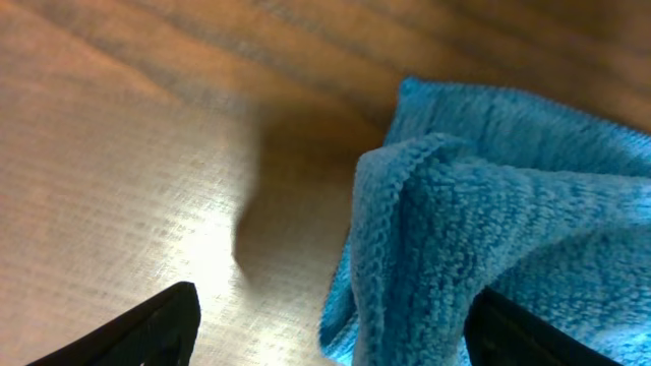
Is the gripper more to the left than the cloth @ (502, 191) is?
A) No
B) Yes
B) Yes
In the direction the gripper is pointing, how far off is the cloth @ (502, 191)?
0.9 cm
